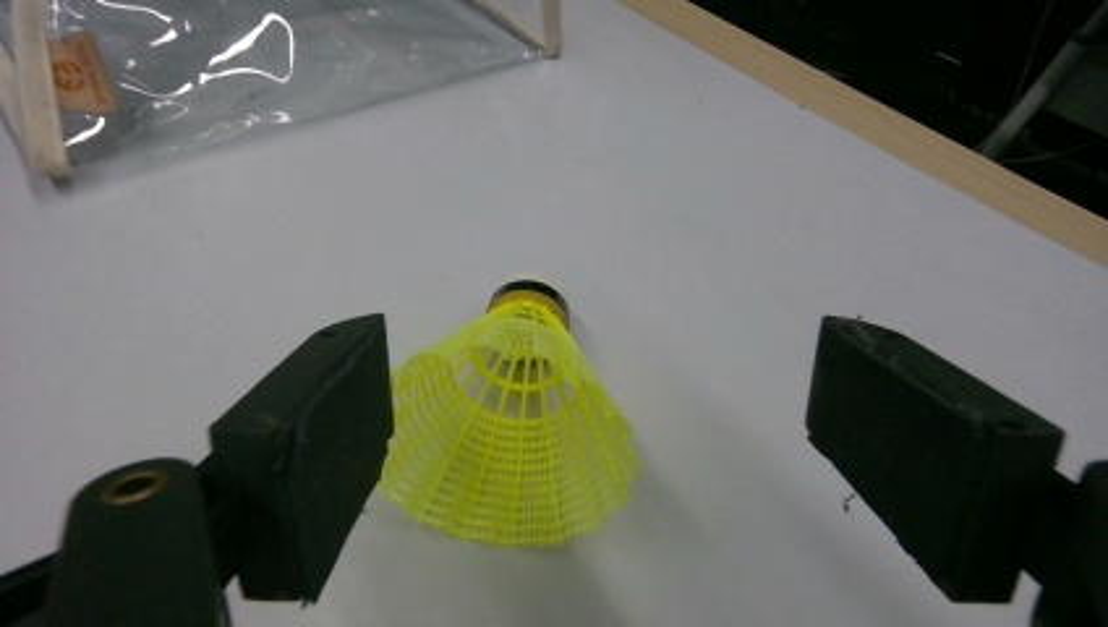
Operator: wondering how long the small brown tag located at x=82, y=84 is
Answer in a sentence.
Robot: Physically, the small brown tag located at x=82, y=84 is about 0.029 meters in length.
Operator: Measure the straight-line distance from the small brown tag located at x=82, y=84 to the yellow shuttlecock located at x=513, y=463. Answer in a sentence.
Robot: The direct distance between the small brown tag located at x=82, y=84 and the yellow shuttlecock located at x=513, y=463 works out to 0.228 meters.
